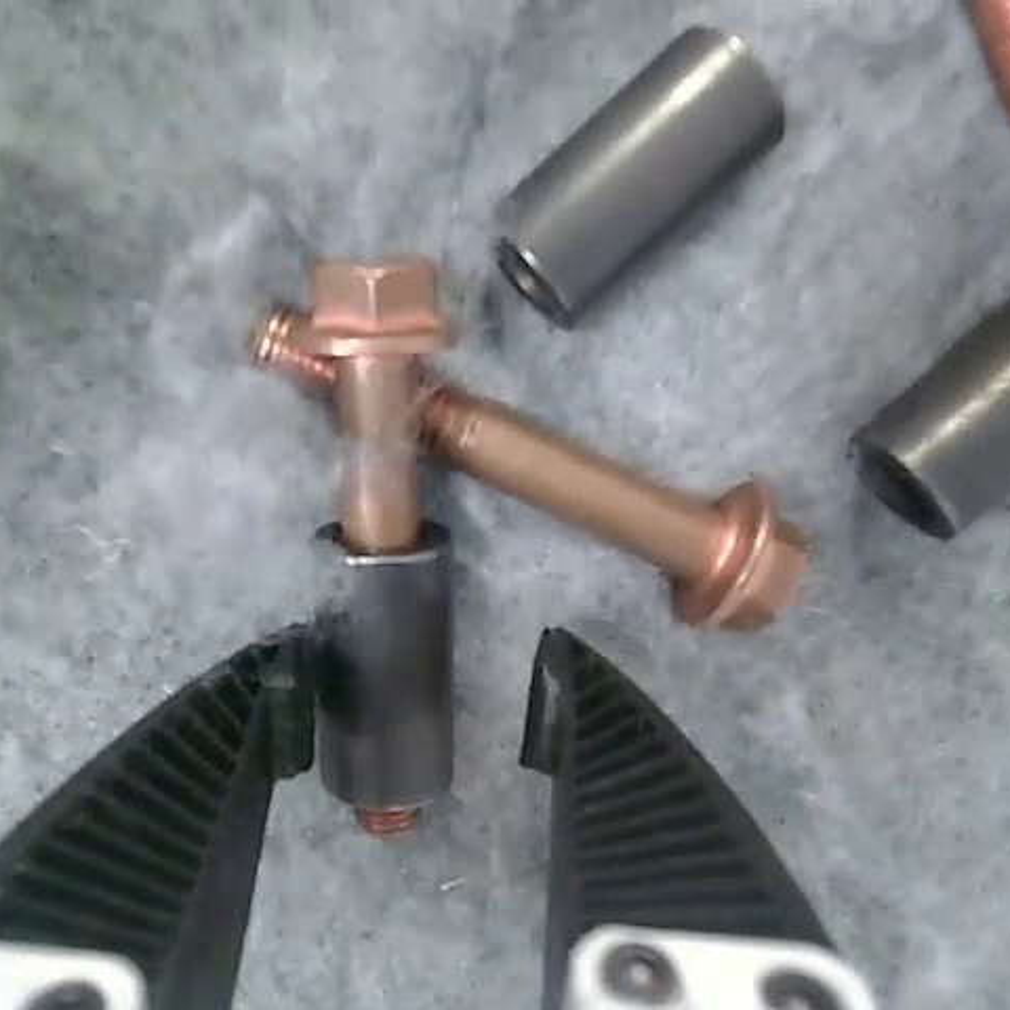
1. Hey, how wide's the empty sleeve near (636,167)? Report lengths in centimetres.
Approx. 1.7 centimetres.
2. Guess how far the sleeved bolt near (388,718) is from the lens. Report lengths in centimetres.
Approx. 12.3 centimetres.
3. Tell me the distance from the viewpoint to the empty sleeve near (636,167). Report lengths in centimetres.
Approx. 11.6 centimetres.
